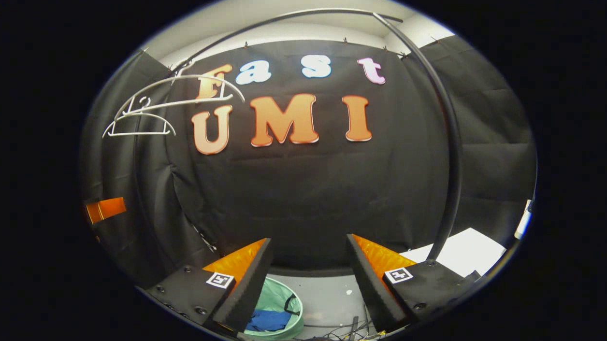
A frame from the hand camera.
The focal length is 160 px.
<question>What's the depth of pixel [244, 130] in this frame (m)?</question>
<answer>Approximately 0.852 m.</answer>
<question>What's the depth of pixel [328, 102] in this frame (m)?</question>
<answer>Approximately 0.837 m.</answer>
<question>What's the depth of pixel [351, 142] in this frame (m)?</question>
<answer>Approximately 0.860 m.</answer>
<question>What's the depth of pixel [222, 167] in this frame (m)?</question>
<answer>Approximately 0.874 m.</answer>
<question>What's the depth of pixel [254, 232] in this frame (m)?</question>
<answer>Approximately 0.933 m.</answer>
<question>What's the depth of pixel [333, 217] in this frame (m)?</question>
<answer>Approximately 0.918 m.</answer>
